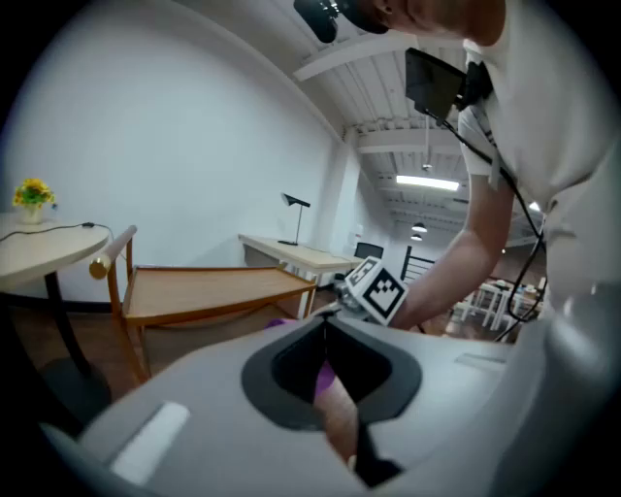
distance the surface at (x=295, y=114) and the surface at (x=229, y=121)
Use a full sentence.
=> From the surface at (x=295, y=114) to the surface at (x=229, y=121) it is 0.80 m.
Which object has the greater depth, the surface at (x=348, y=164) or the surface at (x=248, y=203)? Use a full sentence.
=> Between the surface at (x=348, y=164) and the surface at (x=248, y=203), the more distant from the lens is the surface at (x=348, y=164).
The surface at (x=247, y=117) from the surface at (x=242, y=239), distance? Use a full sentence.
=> distance from the surface at (x=247, y=117) to the surface at (x=242, y=239) is roughly 1.07 m
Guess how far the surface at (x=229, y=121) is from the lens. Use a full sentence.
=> In camera coordinates, the surface at (x=229, y=121) has a depth of 0.85 m.
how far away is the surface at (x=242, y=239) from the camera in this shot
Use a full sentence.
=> Measured from the camera, the surface at (x=242, y=239) is 1.19 m away.
